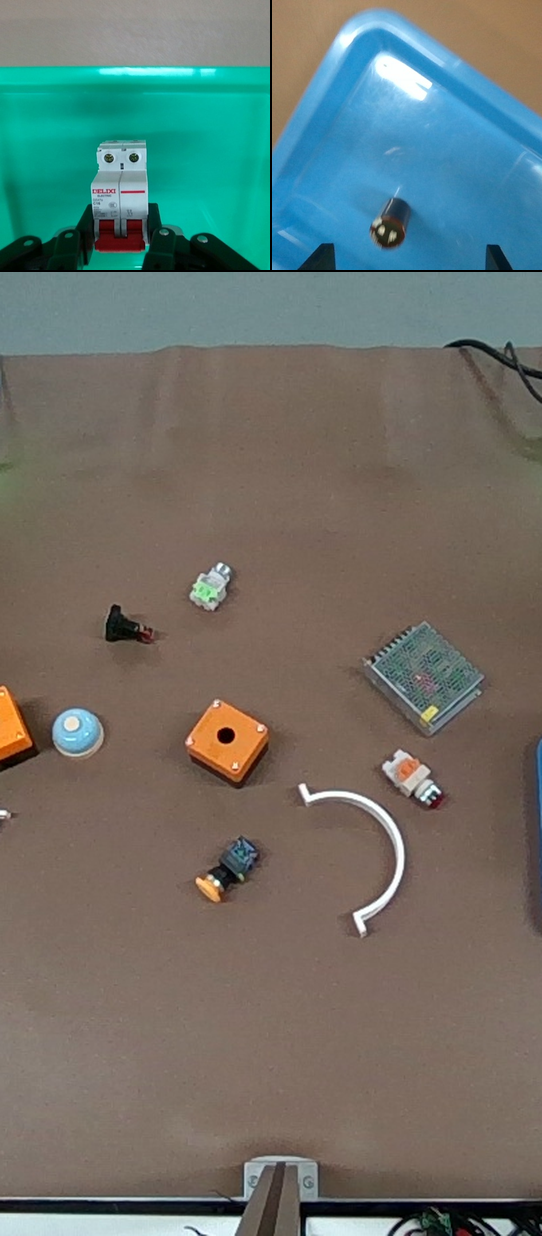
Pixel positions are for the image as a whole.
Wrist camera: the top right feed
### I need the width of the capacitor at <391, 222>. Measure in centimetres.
About 2.6 cm.

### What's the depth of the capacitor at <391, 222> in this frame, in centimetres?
About 21.1 cm.

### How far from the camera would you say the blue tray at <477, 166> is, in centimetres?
About 24.4 cm.

